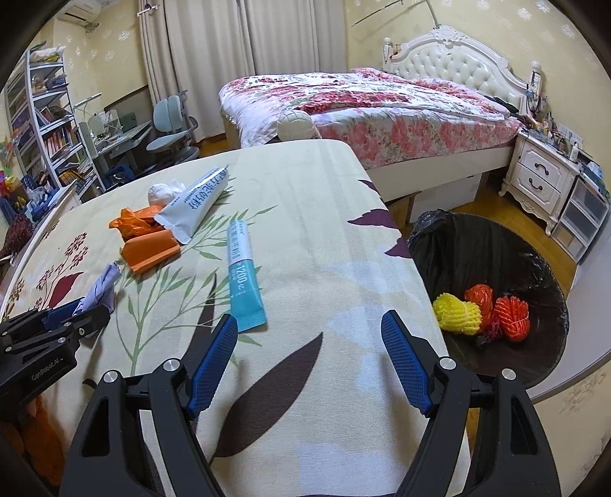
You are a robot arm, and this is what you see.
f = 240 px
Prompt: What is the depth value of the point at (377,88)? Report lengths in inches. Use a full sentence.
Response: In this image, the depth of the point at (377,88) is roughly 32.8 inches.

Prompt: how far apart the point at (383,88) and the point at (288,80)
Report lengths in inches. Use a full sentence.
Response: The real-world distance between the point at (383,88) and the point at (288,80) is approximately 47.7 inches.

Prompt: what depth is the point at (430,107) at
Report lengths in inches. Use a full sentence.
Response: The photo places the point at (430,107) at a depth of 27.5 inches.

Prompt: Which is closer to the camera if you compare the point at (288,80) and the point at (484,184)? Use a full sentence.
Response: Depth-wise, of the point at (288,80) and the point at (484,184), the nearer is the point at (484,184).

Prompt: What depth would a depth sensor at the camera report for the point at (278,263)? Report lengths in inches. Use a full sentence.
Response: In camera coordinates, the point at (278,263) has a depth of 6.8 inches.

Prompt: What's the straight distance from the point at (484,184) over to the point at (377,88)? Report lengths in inches. Use a full sentence.
Response: The segment joining the point at (484,184) and the point at (377,88) has a length of 45.6 inches.

